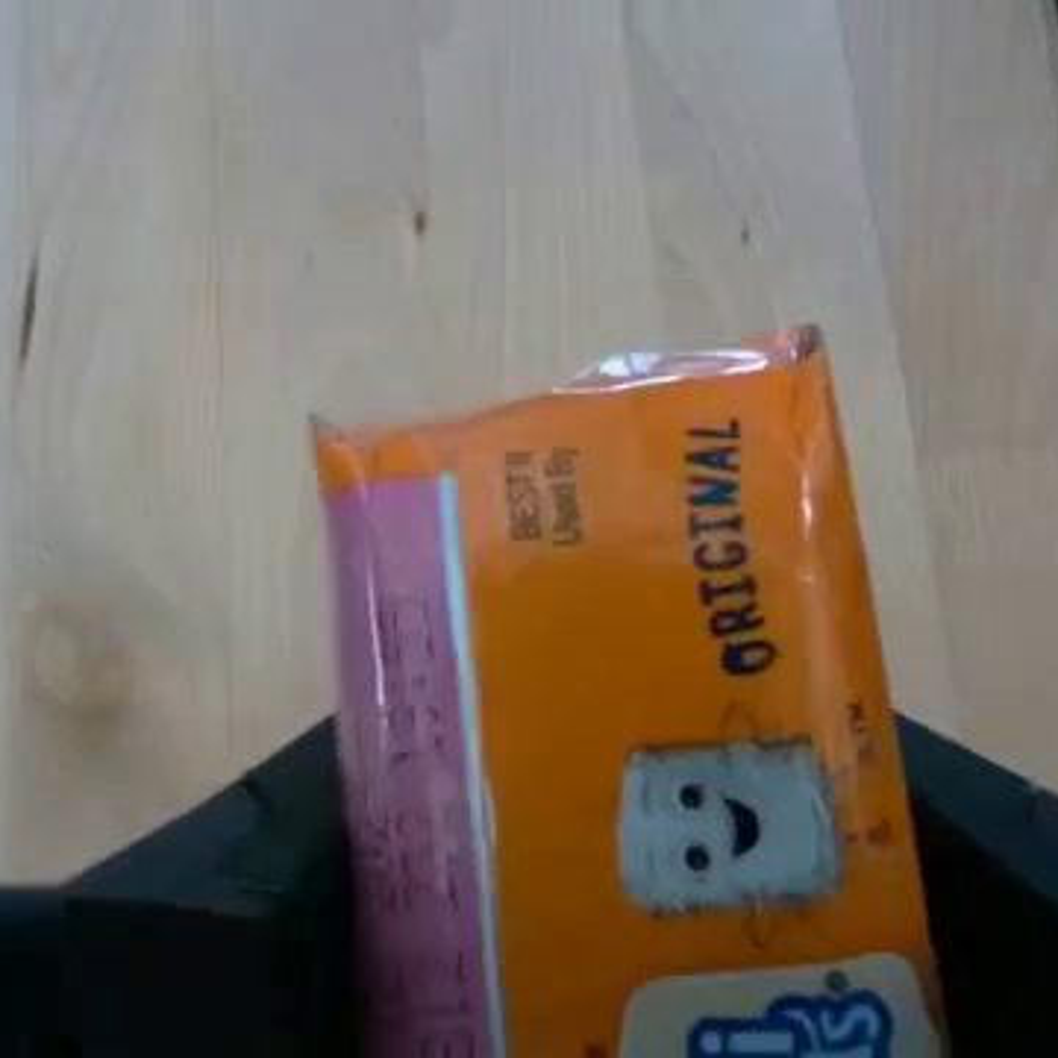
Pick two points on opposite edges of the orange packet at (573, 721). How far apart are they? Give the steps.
True span ≈ 3.8 cm
Opposite edges: (340, 743), (884, 692)
Apparent span = √((884 - 340)² + (743 - 692)²) = 546 px
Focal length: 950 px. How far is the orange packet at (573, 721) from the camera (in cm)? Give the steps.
Depth = focal length · true span / apparent span = 950 · 3.8 / 546 = 6.6 cm
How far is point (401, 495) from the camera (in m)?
0.07
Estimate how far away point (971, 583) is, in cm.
18.8
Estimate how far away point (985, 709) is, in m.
0.18
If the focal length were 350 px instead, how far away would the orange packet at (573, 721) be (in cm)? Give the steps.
Depth = focal length · true span / apparent span = 350 · 3.8 / 546 = 2.4 cm
